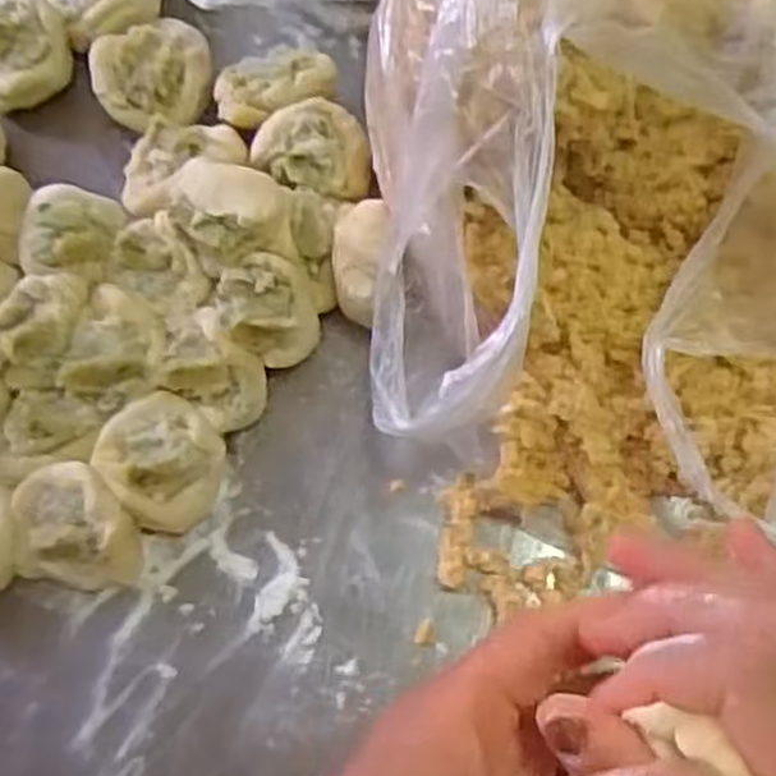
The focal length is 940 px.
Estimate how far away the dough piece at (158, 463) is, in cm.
38.0
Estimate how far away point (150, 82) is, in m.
0.408
